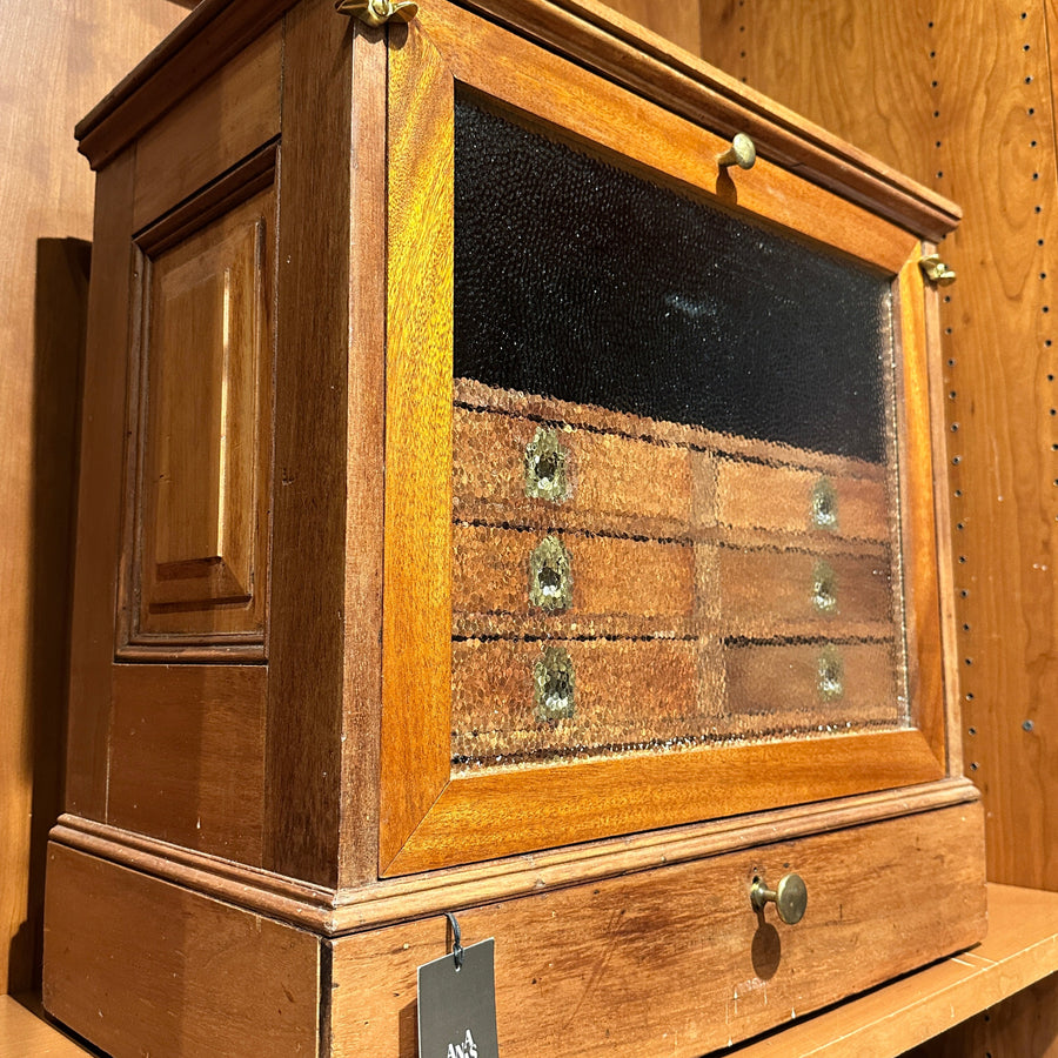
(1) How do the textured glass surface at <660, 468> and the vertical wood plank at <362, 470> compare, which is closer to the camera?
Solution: the vertical wood plank
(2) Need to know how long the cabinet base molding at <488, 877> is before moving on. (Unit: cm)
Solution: 52.6 centimeters
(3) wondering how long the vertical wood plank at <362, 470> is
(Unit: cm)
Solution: 45.8 centimeters
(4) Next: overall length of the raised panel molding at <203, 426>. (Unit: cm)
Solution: 29.2 centimeters
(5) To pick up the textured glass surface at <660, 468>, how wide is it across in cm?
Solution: 39.2 centimeters
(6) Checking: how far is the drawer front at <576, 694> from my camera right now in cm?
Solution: 103.1 centimeters
